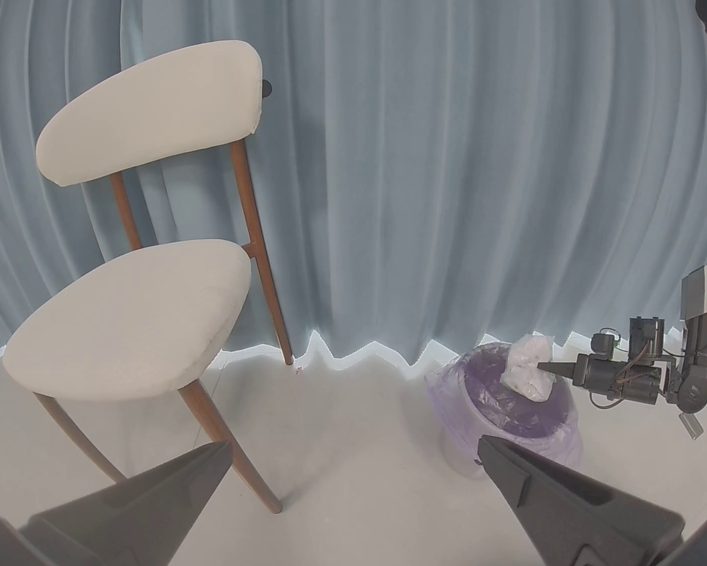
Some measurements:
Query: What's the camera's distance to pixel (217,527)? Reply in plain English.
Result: That's 14 inches.
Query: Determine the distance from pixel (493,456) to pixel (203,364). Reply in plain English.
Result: Just about 10 inches.
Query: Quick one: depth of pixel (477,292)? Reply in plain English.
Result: Maybe 25 inches.
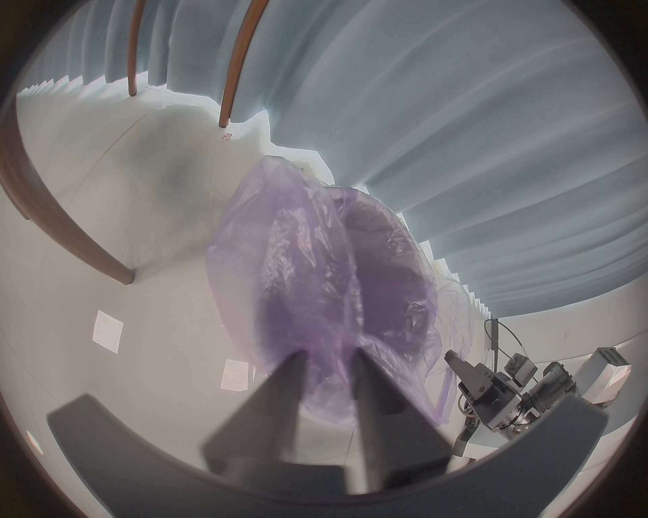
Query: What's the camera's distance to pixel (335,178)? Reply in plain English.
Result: That's 18 inches.
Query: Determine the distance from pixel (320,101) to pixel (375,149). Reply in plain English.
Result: Just about 6 inches.
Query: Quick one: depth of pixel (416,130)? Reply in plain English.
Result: Maybe 11 inches.
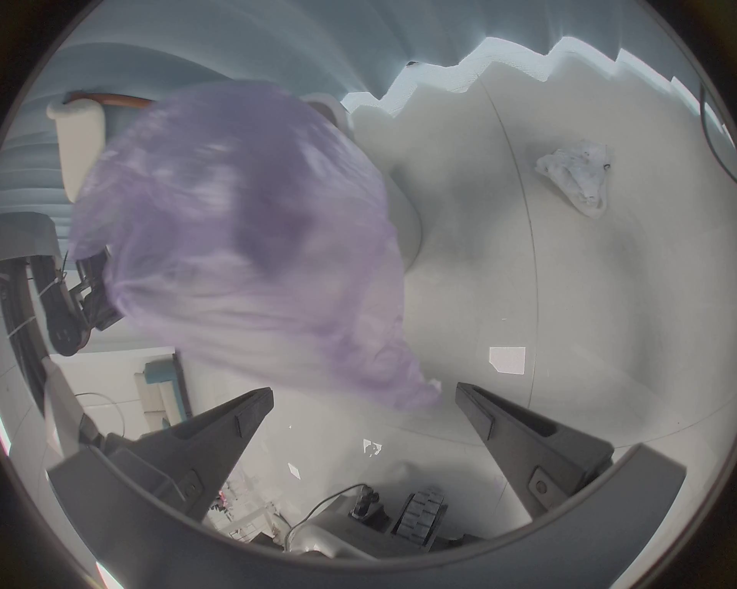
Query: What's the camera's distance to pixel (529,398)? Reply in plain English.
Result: That's 9 inches.
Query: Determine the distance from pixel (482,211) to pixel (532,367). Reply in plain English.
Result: Just about 10 inches.
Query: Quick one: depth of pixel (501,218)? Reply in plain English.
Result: Maybe 10 inches.
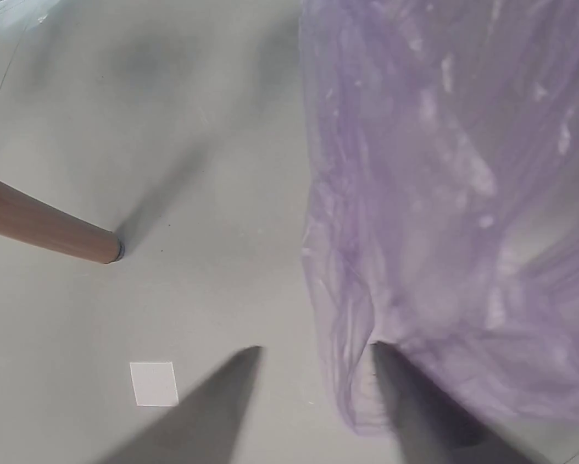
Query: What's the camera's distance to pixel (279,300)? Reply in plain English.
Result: That's 9 inches.
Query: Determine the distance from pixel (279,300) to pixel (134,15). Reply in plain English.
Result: Just about 16 inches.
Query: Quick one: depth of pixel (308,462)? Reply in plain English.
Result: Maybe 8 inches.
